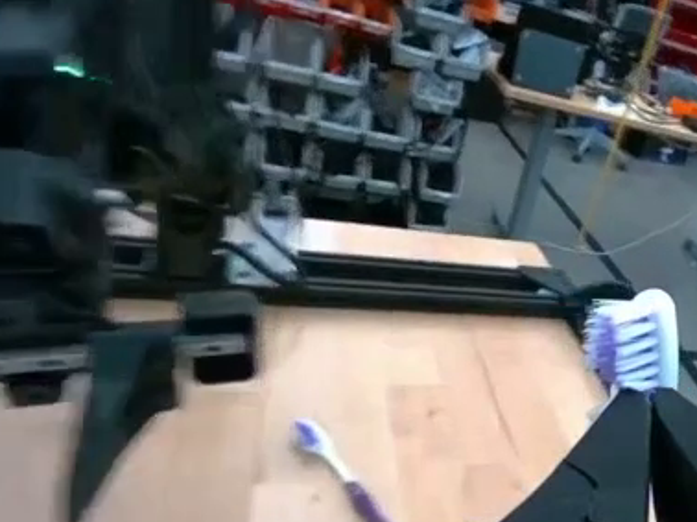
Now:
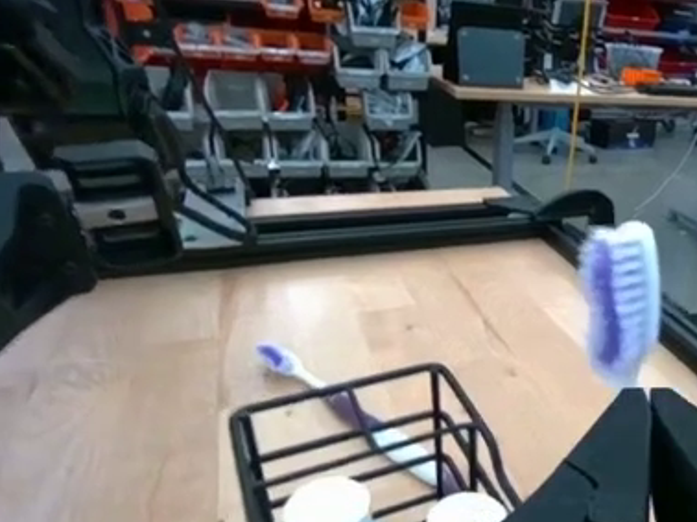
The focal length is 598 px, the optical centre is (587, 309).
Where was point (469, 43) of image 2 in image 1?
[530, 45]
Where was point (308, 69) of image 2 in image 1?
[368, 36]
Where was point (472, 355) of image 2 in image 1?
[484, 456]
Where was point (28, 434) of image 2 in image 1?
hidden
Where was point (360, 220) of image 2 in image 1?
[401, 272]
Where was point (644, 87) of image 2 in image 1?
[689, 122]
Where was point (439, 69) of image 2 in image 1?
[495, 59]
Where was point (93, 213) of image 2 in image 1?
[194, 347]
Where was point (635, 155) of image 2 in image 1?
[664, 170]
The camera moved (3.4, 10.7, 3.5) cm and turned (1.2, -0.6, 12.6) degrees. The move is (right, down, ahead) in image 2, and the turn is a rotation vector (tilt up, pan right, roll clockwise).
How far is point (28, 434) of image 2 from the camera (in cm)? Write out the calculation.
Same point in image 1: hidden, so can't triangulate
Depth ≈ 31.4 cm
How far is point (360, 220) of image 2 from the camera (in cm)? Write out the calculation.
Same point in image 1: (401, 272)
Lens distortion: small
With the camera's turn undone = (401, 272) rotated by (-1.2, 0.6, -12.6) degrees = (406, 325)
Shift in y = 325 - 220 = 105 px
Pixels from centre = 325 - 309 = 16 px
Depth = (focal length × move down - pixels from centre × move ahead) / shift = (598 × 10.7 - 16 × 3.5) / 105 = (6398.6 - 56) / 105 = 6342.6 / 105 = 60.4 cm
